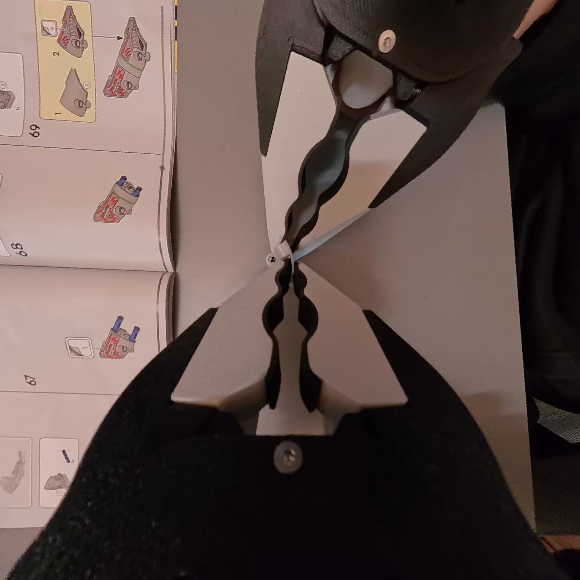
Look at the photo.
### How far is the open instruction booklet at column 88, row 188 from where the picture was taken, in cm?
15.9 centimeters or so.

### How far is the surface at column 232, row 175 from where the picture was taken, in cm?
17.5 centimeters or so.

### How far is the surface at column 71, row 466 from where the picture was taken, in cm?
18.0 centimeters or so.

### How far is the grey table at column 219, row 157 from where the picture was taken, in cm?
17.4 centimeters or so.

